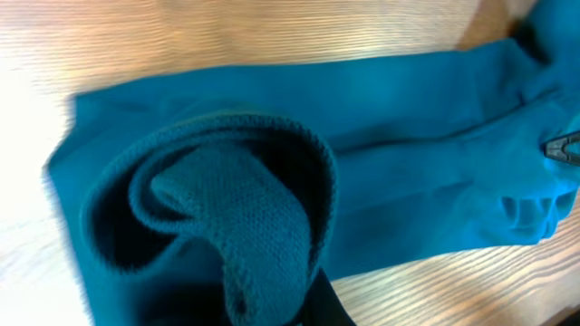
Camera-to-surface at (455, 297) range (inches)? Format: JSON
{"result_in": 13}
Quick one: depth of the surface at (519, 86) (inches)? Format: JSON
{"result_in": 11}
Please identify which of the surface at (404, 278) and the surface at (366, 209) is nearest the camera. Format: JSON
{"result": "surface at (366, 209)"}
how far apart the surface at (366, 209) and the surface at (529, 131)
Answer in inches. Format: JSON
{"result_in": 7}
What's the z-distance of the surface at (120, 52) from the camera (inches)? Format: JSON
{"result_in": 7}
